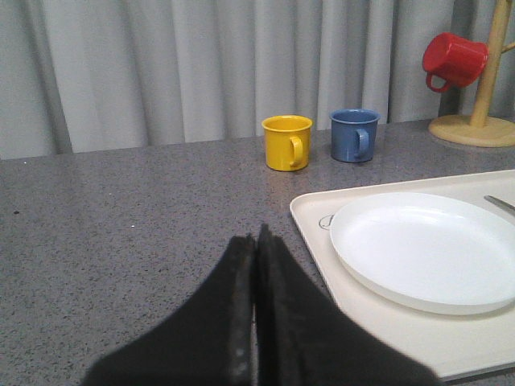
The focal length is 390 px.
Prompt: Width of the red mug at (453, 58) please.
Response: Roughly 9.1 cm.

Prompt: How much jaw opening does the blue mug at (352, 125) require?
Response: Probably around 6.5 cm.

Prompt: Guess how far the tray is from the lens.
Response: I'd say 29.1 cm.

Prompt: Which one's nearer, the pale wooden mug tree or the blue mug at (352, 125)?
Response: The nearer one is the blue mug.

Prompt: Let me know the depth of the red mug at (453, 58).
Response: 61.7 cm from the camera.

